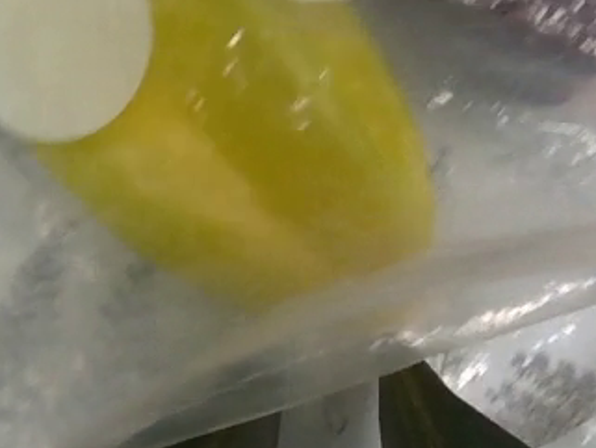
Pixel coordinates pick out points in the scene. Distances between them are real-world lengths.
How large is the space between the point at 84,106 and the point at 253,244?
0.04 meters

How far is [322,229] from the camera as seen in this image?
0.434 ft

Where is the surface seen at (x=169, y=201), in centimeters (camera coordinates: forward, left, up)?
(12.2, 2.1, 0.4)

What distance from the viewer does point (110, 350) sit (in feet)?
0.50

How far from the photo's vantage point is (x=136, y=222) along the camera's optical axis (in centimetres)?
12.5

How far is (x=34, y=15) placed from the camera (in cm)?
10.7

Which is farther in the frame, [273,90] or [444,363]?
[444,363]

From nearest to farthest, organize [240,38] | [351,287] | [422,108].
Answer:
[240,38], [351,287], [422,108]

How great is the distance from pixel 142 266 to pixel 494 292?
77 mm

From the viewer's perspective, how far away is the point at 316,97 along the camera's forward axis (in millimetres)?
121

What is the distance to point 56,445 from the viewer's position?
0.482ft

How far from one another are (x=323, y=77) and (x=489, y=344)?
0.07m

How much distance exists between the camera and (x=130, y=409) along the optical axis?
0.15 m

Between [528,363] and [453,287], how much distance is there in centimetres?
2.4

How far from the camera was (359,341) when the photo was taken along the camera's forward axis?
0.15 metres

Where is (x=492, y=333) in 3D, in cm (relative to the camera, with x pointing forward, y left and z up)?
(15.8, -4.3, -2.4)

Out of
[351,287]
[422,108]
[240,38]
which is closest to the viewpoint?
[240,38]

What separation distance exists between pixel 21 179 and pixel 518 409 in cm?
11.8

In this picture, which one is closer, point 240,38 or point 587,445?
point 240,38

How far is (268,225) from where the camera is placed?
13.0 centimetres

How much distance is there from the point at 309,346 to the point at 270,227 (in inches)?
1.38

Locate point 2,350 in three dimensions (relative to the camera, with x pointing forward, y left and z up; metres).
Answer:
(0.150, 0.060, -0.026)

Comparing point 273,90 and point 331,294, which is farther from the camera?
point 331,294
